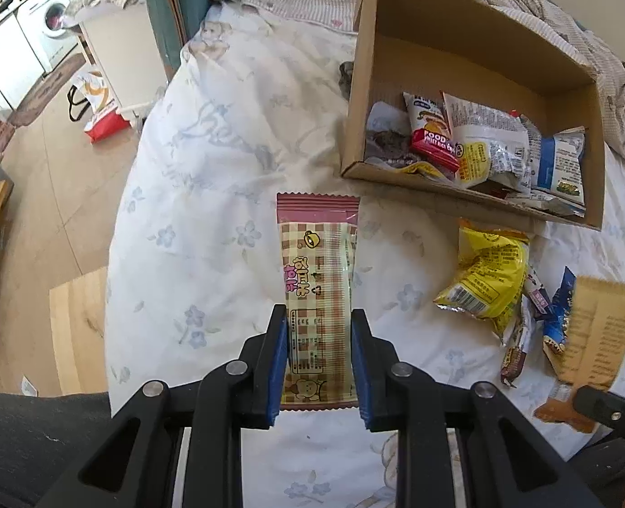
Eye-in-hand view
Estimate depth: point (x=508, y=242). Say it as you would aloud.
seventeen centimetres

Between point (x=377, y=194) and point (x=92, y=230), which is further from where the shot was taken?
point (x=92, y=230)

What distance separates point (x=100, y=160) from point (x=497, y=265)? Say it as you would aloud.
one hundred seventeen centimetres

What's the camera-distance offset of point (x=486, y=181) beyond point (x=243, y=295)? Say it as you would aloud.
four centimetres

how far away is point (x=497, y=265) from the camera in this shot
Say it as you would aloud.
eighteen centimetres

